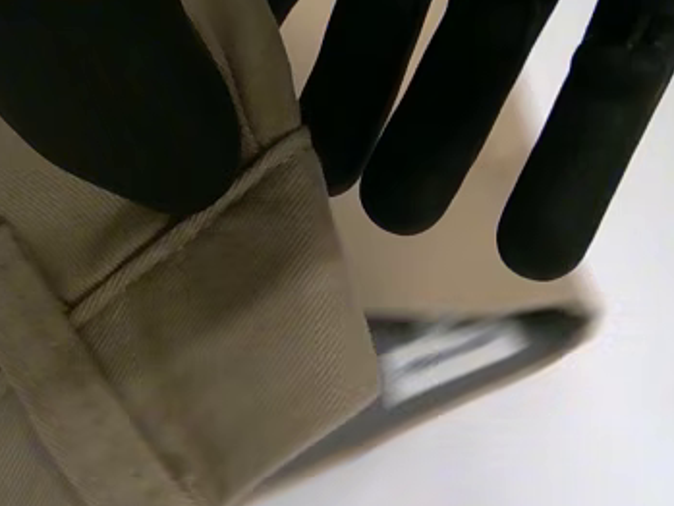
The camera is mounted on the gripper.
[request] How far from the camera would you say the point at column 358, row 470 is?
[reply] 24 cm
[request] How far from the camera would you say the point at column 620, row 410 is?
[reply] 33 cm
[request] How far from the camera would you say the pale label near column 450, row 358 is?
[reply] 28 cm
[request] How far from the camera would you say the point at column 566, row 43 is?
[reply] 43 cm
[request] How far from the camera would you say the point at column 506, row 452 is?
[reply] 28 cm
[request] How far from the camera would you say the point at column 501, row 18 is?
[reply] 13 cm
